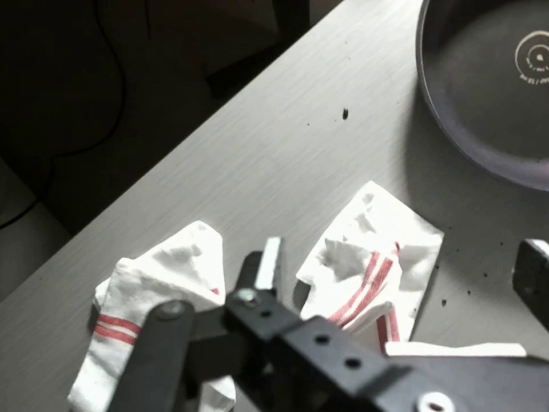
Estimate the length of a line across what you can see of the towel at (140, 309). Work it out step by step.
Physical size: about 22.0 cm
Opposite edges: (84, 361), (221, 236)
Apparent size = sqrt((221 - 84)^2 + (361 - 236)^2) = 185 px
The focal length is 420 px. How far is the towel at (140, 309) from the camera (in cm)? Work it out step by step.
Depth = focal length * physical size / apparent size = 420 * 22.0 / 185 = 49.9 cm
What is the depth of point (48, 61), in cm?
141.7
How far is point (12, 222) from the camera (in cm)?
119.5
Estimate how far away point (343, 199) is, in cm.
49.2
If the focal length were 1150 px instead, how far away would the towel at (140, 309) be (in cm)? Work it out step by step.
Depth = focal length * physical size / apparent size = 1150 * 22.0 / 185 = 136.8 cm
